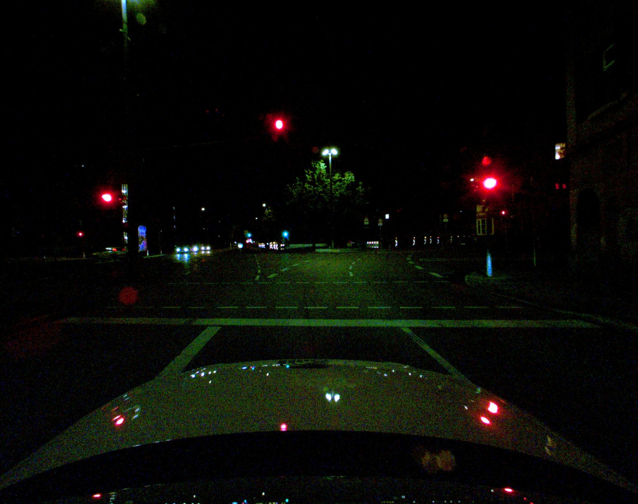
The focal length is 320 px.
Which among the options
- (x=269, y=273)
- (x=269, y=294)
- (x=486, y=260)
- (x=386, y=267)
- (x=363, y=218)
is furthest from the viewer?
(x=363, y=218)

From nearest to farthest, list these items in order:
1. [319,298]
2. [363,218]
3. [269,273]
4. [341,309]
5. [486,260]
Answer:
1. [341,309]
2. [319,298]
3. [269,273]
4. [486,260]
5. [363,218]

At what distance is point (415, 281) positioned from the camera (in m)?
11.2

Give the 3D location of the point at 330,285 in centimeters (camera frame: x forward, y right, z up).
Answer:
(1055, 34, -110)

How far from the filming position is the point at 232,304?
25.3 feet

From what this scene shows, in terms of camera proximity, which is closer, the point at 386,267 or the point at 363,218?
the point at 386,267

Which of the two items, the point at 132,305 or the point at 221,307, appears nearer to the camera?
the point at 221,307

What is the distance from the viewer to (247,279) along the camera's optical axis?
12772 millimetres

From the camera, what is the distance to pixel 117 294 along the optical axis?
9277 mm

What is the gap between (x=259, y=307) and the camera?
7.23 m

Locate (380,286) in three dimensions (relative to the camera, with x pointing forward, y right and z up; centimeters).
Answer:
(1039, 195, -108)

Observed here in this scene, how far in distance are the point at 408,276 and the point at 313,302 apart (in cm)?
611

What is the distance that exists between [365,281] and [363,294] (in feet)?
9.02

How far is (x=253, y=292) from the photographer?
9.45 m

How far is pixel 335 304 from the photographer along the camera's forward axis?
7647 millimetres

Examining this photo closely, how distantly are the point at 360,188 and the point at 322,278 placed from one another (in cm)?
3371

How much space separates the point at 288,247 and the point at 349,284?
3983 centimetres

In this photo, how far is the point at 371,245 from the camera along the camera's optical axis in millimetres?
46876

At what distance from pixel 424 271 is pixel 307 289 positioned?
6.70 meters

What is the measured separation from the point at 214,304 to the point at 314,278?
5446mm

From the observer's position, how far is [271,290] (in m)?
9.73

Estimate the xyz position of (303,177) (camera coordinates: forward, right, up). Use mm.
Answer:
(43868, -2268, 10286)

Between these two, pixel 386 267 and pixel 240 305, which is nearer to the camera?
pixel 240 305
